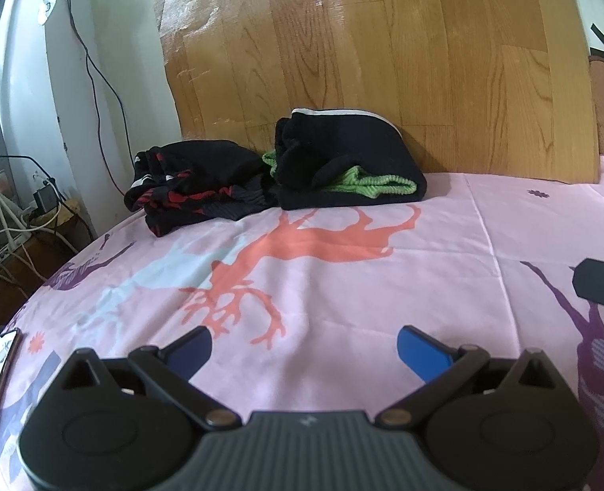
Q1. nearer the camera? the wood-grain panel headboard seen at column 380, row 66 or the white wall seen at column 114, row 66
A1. The wood-grain panel headboard.

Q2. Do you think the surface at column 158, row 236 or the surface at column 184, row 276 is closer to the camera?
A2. The surface at column 184, row 276.

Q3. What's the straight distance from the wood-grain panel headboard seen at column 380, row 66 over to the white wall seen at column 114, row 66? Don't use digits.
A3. Fifty-six centimetres.

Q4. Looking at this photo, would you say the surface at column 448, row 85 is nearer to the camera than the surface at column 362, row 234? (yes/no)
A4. No.

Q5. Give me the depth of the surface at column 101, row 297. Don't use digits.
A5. Twenty-five centimetres.

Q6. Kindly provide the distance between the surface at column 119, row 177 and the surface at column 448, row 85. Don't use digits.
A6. Seventy centimetres.

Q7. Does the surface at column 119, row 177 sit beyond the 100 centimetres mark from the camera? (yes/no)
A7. No.

